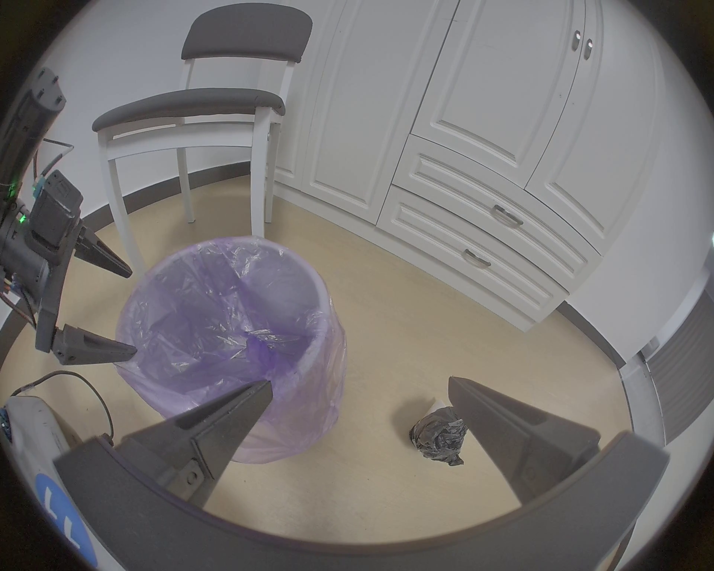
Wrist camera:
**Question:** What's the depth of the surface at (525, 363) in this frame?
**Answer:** approximately 54cm

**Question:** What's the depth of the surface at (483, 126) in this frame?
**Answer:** approximately 40cm

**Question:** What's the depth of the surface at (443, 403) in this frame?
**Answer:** approximately 36cm

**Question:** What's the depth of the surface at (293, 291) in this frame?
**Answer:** approximately 25cm

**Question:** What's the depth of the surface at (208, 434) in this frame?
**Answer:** approximately 4cm

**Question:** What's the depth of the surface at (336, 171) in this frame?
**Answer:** approximately 70cm

